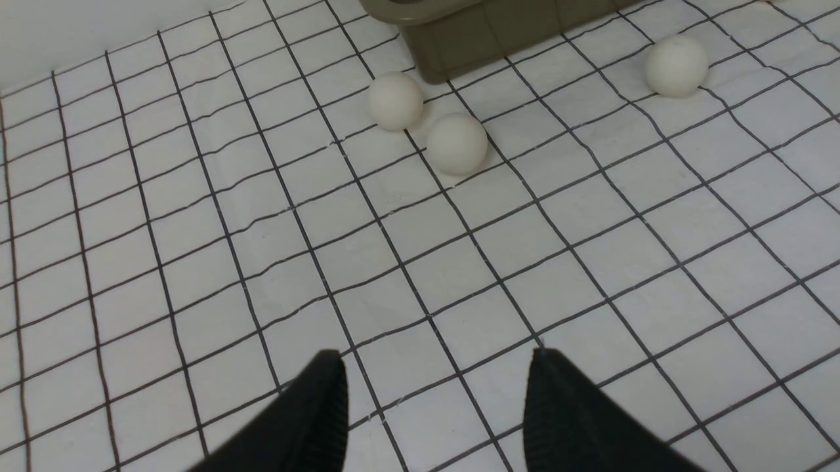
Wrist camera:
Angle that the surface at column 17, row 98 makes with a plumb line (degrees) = 90
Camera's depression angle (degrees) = 58
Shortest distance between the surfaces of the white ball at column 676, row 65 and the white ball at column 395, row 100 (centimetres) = 16
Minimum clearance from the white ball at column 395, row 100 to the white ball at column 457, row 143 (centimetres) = 3
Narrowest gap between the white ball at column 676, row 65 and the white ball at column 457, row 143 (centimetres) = 12
